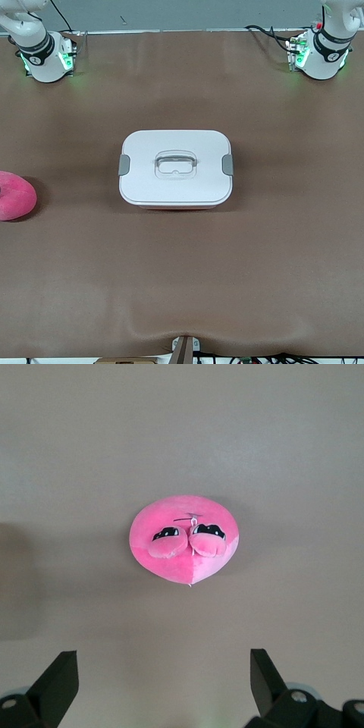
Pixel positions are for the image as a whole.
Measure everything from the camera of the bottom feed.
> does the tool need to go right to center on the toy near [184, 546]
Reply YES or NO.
YES.
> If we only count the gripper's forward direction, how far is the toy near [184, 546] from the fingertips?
Approximately 247 mm.
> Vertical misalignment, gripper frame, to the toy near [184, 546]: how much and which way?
Up: 33 mm.
